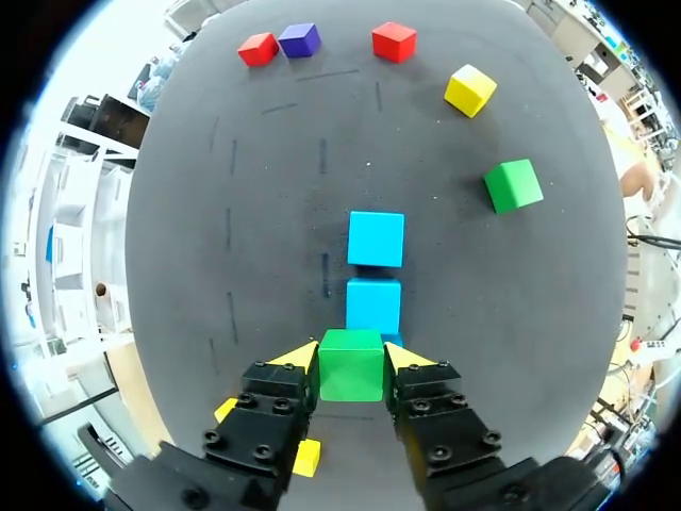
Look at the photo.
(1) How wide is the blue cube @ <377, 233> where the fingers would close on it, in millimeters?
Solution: About 29 mm across.
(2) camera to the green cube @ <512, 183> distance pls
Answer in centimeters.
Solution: It's roughly 10.9 cm from the lens.
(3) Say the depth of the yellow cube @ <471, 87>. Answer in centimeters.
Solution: 10.9 cm.
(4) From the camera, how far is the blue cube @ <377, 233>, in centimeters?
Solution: The blue cube @ <377, 233> sits about 12.1 cm away.
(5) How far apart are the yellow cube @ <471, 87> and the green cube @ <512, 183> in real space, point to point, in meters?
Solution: Roughly 0.078 m in a straight line.
